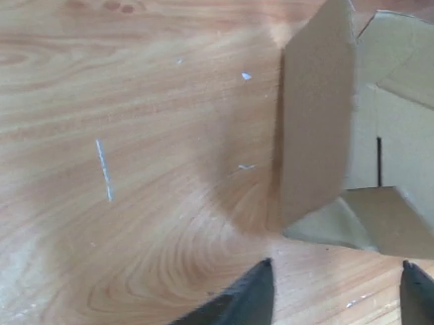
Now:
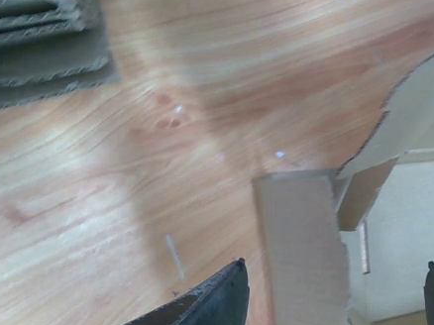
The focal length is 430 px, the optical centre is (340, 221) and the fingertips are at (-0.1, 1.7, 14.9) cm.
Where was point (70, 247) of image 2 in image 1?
out of view
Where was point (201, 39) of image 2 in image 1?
out of view
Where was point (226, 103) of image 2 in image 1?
[190, 4]
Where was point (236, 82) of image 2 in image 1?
out of view
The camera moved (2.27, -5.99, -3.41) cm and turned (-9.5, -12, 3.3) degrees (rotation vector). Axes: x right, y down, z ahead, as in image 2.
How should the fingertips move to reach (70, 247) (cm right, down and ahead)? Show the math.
In image 1: out of view, so can't triangulate
Estimated depth ≈ 18.7 cm
Right of the camera ≈ -11.9 cm
Down from the camera ≈ 1.2 cm
From the fingertips = (right, down, depth) - fingertips = (-11.9, 1.2, 18.7) - (-0.1, 1.7, 14.9) = (-11.8, -0.5, 3.8) cm
Between the fingers? no
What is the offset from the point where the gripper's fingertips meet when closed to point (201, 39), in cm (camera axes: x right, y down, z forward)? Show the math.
In image 1: out of view, so can't triangulate
Estimated depth ≈ 19.5 cm
Right of the camera = (x - centre x) × depth / focal length = (201 - 340) × 19.5 / 430 = -6.3 cm
Down from the camera = (y - centre y) × depth / focal length = (39 - 221) × 19.5 / 430 = -8.3 cm
From the fingertips = (right, down, depth) - fingertips = (-6.3, -8.3, 19.5) - (-0.1, 1.7, 14.9) = (-6.2, -10.0, 4.6) cm
Between the fingers? no
